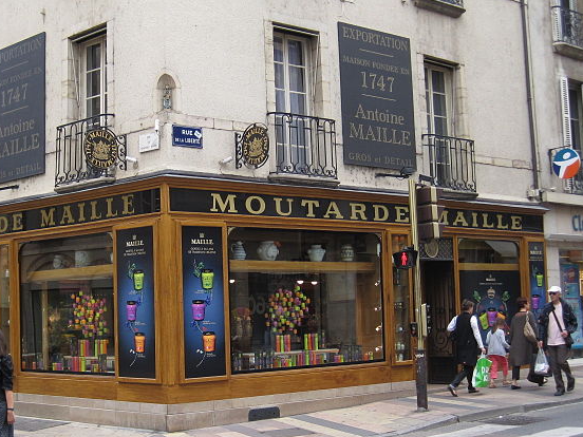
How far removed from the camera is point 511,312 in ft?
53.4

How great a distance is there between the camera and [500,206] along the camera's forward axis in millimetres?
16109

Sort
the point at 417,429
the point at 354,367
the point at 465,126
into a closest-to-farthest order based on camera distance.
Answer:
the point at 417,429 < the point at 354,367 < the point at 465,126

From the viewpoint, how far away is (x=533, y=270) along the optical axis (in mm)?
16835

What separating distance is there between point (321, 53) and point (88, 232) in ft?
15.6

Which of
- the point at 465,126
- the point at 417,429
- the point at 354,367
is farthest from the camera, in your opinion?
the point at 465,126

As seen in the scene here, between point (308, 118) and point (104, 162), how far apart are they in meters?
3.38

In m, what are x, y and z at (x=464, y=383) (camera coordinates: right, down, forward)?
(3.24, 3.11, 15.57)

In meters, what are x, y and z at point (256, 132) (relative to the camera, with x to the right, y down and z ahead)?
(-0.53, -1.27, 12.16)

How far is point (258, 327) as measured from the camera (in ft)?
41.1

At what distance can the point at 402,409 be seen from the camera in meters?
12.6

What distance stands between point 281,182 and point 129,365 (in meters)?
3.58

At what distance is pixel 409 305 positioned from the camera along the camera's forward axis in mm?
14420

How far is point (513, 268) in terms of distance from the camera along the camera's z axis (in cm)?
1656

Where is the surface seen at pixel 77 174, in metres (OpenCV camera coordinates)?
(-3.32, -0.68, 12.59)

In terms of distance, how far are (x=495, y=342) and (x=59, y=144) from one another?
8.22 meters

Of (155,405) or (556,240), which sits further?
(556,240)

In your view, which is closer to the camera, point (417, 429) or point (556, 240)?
point (417, 429)

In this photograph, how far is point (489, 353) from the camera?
14.7 meters

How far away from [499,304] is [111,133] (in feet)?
27.6

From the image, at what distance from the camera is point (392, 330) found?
14.0m

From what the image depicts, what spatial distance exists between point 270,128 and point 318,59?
63.8 inches

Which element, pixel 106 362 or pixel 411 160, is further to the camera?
pixel 411 160
